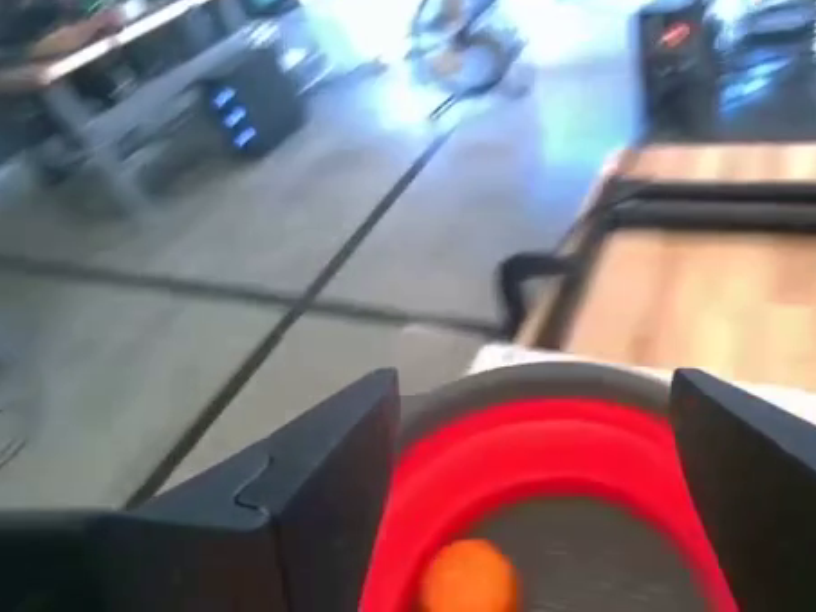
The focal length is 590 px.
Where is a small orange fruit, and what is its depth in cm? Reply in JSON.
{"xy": [470, 574], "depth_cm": 25.1}
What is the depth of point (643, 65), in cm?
227.7
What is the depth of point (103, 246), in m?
2.77
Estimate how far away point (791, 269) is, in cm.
56.9
